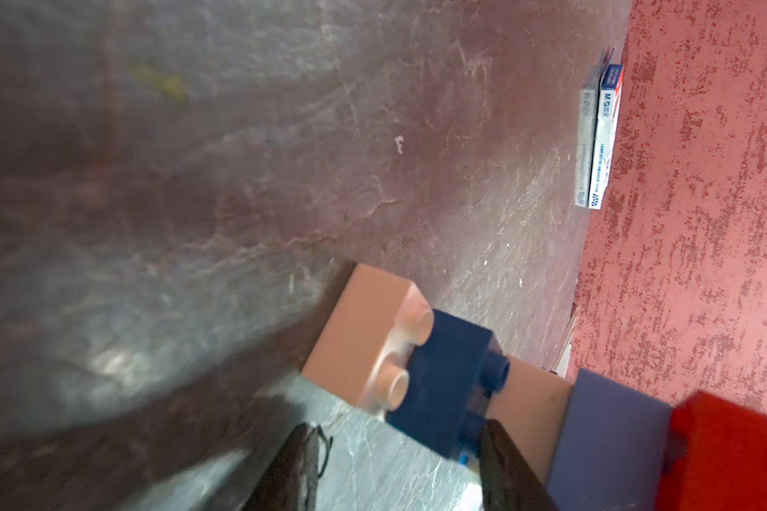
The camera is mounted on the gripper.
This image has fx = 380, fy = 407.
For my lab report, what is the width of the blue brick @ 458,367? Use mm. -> 23
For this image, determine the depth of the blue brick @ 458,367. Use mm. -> 98
